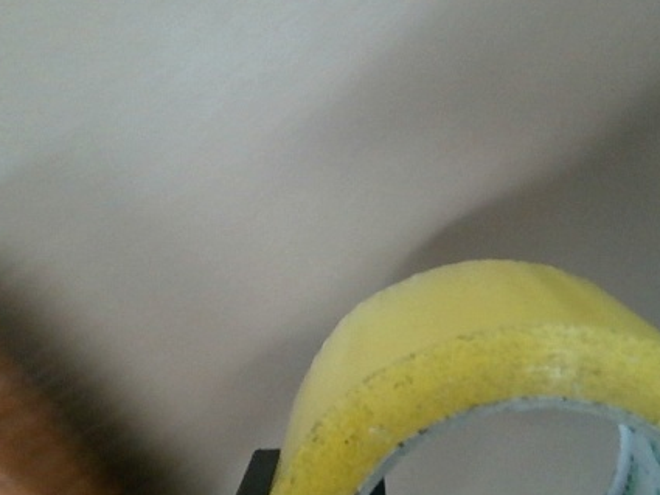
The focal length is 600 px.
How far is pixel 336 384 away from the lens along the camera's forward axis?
0.382 feet

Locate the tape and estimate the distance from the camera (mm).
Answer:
[534, 424], 253 mm

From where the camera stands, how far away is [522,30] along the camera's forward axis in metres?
0.21

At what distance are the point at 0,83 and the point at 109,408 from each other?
145 millimetres

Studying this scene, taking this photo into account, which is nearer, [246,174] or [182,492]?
[246,174]

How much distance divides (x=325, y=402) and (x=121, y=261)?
0.17 metres

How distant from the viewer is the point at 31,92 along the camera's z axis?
235 mm

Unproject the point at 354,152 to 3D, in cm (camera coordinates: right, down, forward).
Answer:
(1.0, -3.6, 22.8)

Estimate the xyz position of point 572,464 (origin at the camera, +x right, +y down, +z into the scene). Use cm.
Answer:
(10.6, 9.5, 25.7)

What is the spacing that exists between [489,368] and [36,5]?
212mm

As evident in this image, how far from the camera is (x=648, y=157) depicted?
0.700 ft

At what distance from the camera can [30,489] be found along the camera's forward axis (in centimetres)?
22.4

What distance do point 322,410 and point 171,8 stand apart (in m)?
0.17

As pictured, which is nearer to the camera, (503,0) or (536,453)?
(503,0)

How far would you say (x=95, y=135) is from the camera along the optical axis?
238mm

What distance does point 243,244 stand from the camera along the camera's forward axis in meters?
0.25

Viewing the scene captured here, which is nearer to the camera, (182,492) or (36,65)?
(36,65)

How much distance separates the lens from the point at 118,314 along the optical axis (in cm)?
26.1
